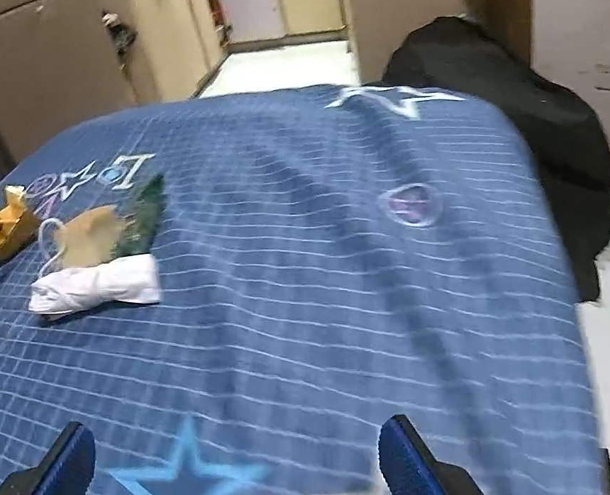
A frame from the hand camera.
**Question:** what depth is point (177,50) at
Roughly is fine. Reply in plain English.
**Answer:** Point (177,50) appears at a camera distance of 188 centimetres.

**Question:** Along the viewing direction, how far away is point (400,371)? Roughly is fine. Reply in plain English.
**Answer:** The estimated depth of point (400,371) from the camera is 19 centimetres.

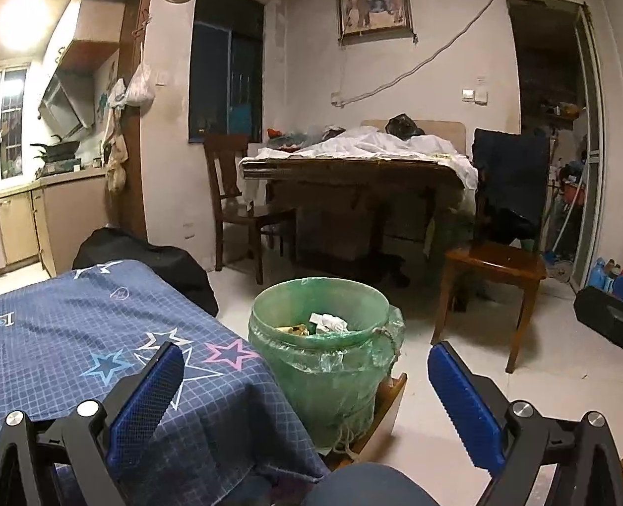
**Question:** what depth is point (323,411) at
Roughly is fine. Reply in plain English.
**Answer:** Point (323,411) appears at a camera distance of 42 centimetres.

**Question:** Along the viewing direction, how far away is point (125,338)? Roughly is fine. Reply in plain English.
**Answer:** The estimated depth of point (125,338) from the camera is 33 centimetres.

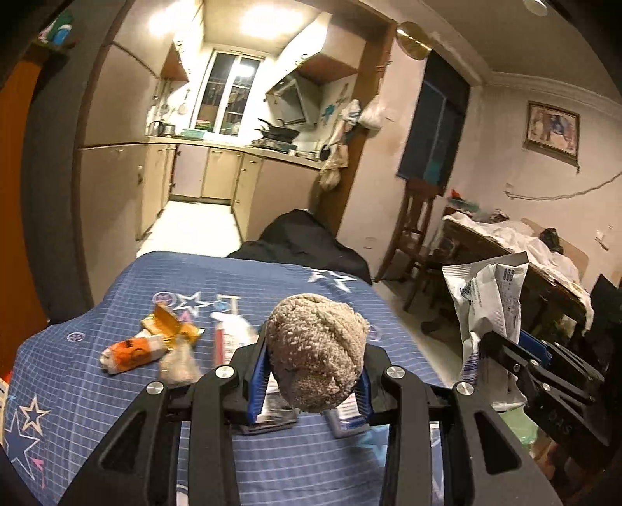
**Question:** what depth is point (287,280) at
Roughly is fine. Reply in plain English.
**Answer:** Point (287,280) appears at a camera distance of 53 centimetres.

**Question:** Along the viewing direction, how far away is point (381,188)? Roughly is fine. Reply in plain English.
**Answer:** The estimated depth of point (381,188) from the camera is 160 centimetres.

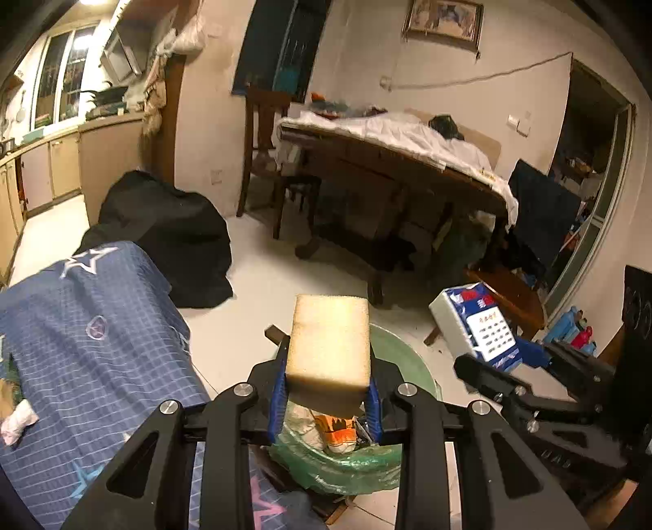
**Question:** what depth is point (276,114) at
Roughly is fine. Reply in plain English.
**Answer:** Point (276,114) appears at a camera distance of 146 centimetres.

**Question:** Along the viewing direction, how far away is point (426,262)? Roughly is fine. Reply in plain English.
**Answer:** The estimated depth of point (426,262) from the camera is 158 centimetres.

